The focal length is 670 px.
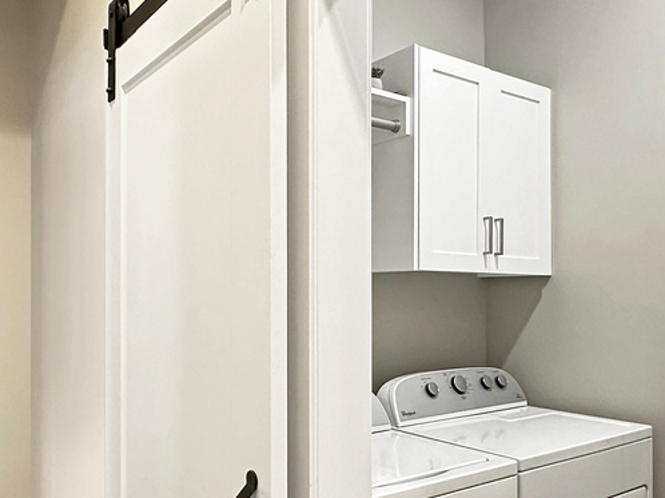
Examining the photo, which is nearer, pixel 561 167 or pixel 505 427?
pixel 505 427

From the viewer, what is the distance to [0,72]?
2942 millimetres

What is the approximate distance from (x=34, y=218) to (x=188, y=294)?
1.92 meters

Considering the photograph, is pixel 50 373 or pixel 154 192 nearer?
pixel 154 192

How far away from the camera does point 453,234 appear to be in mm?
2265

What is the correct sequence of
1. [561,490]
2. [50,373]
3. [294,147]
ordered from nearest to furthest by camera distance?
[294,147], [561,490], [50,373]

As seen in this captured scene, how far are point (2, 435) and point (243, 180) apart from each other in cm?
232

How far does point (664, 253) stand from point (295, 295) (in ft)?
5.44

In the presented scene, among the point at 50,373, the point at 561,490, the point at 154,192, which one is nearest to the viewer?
the point at 154,192

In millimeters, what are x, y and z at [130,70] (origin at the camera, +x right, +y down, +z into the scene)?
(-496, -430, 1665)

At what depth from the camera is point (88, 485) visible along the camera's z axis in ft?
6.95

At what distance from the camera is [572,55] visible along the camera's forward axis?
104 inches

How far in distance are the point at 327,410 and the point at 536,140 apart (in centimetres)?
181

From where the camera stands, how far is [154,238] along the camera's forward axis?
1.51 meters

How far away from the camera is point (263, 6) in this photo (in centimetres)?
112

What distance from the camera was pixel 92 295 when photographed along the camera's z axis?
6.99 feet

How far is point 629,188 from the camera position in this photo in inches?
95.4

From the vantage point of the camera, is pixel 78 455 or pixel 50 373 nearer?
pixel 78 455

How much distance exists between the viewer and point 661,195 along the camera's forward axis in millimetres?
2326

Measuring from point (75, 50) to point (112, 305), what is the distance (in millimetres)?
1153

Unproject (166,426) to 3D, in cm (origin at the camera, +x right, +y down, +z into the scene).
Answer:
(-36, 39, 142)

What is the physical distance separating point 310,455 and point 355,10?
779 millimetres

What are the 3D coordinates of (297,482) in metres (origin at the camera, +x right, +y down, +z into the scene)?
(-0.06, 0.41, 1.14)
